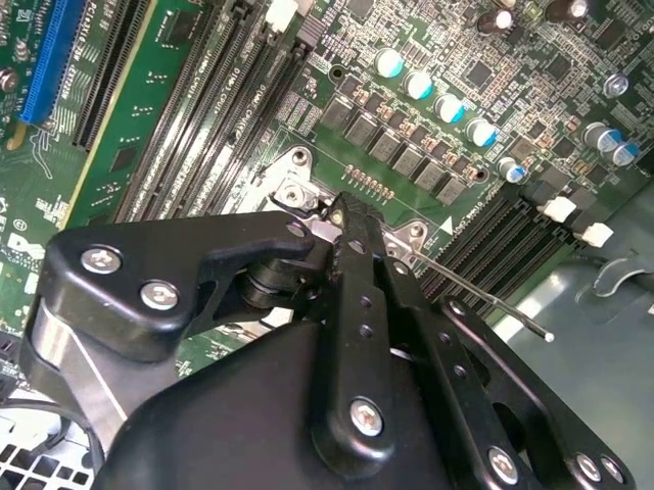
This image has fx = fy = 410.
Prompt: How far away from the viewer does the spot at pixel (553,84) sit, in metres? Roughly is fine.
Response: ~0.14 m

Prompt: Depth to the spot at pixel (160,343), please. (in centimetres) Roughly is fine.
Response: ~7 cm

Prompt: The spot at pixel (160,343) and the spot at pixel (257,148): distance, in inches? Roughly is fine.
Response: ~4 in

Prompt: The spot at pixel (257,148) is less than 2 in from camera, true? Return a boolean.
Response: False

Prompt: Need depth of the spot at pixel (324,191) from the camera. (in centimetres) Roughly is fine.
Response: ~16 cm

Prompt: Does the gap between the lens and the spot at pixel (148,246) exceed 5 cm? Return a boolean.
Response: True

